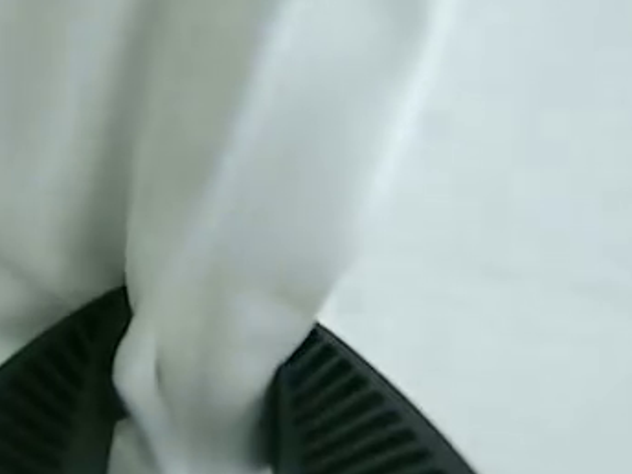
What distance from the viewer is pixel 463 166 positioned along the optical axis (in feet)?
0.397

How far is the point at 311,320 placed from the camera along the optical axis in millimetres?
127

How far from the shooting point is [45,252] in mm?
126

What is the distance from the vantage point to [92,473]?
0.101 metres

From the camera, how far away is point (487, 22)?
0.113 metres

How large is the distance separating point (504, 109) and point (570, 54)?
0.44 inches

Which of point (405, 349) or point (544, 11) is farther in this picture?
point (405, 349)

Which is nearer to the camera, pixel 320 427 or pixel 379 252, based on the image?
pixel 320 427

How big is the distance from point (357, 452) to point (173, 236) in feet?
0.143

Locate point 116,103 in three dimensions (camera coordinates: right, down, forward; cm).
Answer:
(-2.9, -1.9, 11.8)

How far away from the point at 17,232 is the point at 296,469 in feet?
0.192

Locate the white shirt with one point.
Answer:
(236,105)

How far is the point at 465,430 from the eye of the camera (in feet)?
0.472

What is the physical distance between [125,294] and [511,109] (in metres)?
0.064

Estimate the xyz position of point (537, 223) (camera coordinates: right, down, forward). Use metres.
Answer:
(0.032, -0.002, 0.126)

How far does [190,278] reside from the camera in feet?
0.406

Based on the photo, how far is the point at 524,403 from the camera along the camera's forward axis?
5.53 inches
